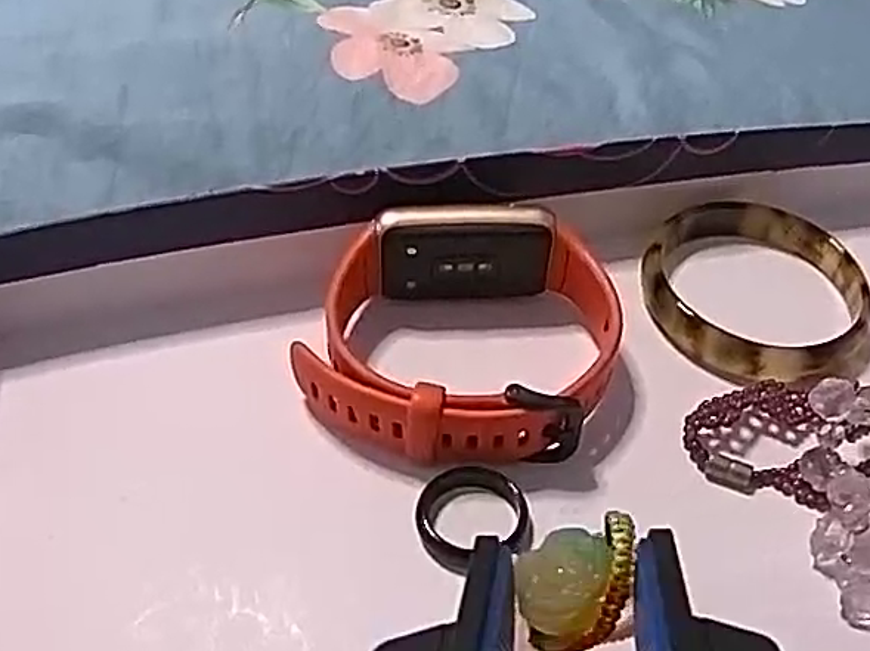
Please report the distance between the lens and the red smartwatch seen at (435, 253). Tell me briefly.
20.9 cm.
